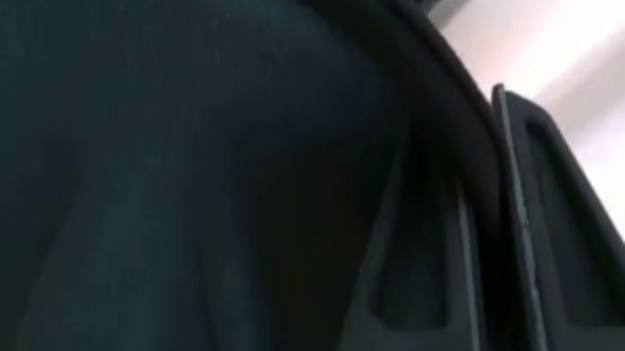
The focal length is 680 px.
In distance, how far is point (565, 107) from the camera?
1.887ft

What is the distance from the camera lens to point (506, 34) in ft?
1.86

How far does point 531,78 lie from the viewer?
0.58 meters

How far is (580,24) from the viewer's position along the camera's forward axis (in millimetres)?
522

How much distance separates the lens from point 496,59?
58.5 centimetres
